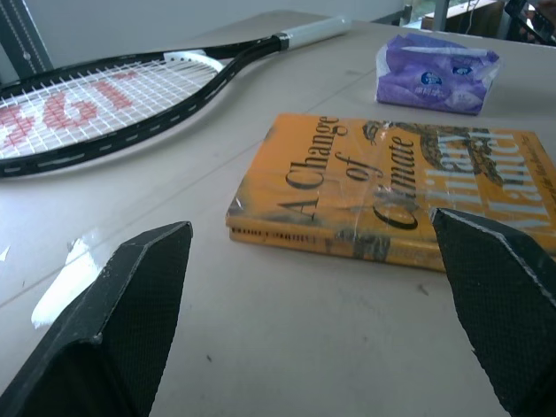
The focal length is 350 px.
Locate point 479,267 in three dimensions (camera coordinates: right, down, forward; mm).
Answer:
(47, 14, 80)

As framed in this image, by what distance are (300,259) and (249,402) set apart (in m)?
0.088

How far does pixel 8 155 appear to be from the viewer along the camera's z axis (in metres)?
0.316

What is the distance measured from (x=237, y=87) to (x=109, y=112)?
0.155 metres

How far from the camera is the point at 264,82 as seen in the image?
0.454m

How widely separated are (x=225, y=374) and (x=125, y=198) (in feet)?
0.546

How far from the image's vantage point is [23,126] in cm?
35.8

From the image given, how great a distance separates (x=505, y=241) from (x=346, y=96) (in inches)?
14.54

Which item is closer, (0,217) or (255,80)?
(0,217)

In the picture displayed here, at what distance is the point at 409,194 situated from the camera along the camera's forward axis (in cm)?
23.3

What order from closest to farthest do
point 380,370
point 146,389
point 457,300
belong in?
point 146,389, point 457,300, point 380,370

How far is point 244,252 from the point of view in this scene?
223 mm

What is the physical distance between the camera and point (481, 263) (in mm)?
79

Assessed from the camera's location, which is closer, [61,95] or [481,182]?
[481,182]

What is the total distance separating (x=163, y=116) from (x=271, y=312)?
0.239m

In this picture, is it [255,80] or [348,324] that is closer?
[348,324]

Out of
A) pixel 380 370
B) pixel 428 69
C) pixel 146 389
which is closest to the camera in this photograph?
pixel 146 389

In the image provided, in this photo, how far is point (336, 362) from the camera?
16.8 cm

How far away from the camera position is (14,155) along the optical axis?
1.036ft

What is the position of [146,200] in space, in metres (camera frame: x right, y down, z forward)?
(-0.100, -0.006, 0.269)

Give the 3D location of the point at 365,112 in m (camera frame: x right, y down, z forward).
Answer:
(0.094, -0.103, 0.377)

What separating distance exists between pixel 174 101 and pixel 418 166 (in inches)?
10.76

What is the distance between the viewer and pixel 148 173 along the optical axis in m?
0.299
